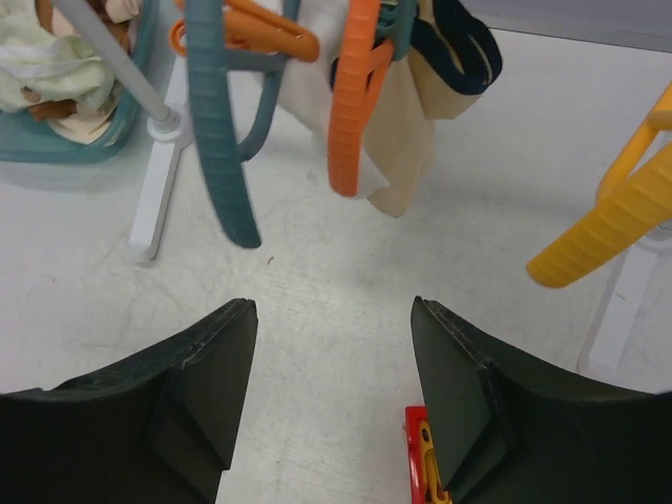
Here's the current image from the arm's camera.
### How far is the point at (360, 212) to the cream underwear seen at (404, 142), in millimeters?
230

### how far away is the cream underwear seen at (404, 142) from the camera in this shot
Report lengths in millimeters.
280

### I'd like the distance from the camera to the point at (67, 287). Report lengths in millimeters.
525

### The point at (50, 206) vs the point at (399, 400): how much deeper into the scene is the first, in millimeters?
102

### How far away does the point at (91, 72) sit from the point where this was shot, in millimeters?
487

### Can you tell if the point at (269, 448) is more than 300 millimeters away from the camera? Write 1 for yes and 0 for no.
1

